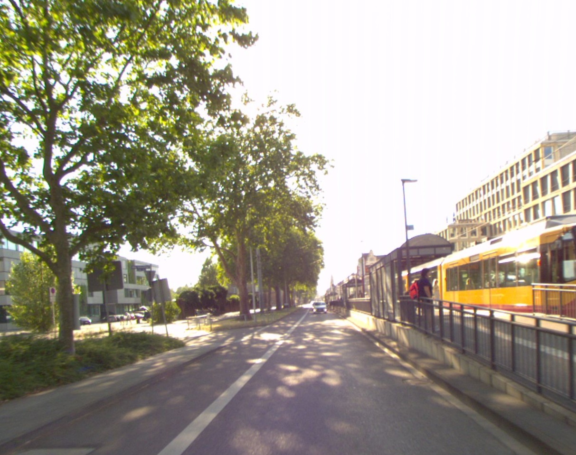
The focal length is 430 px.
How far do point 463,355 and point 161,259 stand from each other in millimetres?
37729

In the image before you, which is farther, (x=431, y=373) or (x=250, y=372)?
(x=250, y=372)

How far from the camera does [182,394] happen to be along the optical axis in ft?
26.0

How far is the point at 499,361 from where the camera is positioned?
20.4ft

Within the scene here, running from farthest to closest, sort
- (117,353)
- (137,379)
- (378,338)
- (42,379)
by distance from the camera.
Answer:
1. (378,338)
2. (117,353)
3. (137,379)
4. (42,379)

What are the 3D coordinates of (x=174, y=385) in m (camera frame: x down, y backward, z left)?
(3.34, -8.88, 2.40)

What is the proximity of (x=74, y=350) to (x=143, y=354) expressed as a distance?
2804 mm

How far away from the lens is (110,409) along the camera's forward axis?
688cm

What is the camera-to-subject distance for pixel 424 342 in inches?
397

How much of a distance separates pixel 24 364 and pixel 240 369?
464 centimetres

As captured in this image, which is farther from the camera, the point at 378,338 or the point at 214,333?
the point at 214,333

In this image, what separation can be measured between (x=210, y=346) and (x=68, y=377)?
762 cm

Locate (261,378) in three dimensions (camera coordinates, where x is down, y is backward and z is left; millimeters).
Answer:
(3320, -9131, 560)

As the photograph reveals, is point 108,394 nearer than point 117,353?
Yes

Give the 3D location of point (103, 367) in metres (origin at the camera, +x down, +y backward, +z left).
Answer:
(3.57, -10.81, 4.65)

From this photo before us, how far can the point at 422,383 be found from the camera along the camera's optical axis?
8023 mm

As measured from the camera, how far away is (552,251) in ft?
43.3

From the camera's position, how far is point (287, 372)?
32.4 ft

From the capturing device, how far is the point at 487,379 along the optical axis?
20.5ft

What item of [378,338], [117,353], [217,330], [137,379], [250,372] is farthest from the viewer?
[217,330]

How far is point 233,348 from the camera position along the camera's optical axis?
50.9 feet

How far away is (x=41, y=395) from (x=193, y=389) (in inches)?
119

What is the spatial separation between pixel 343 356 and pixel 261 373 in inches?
136
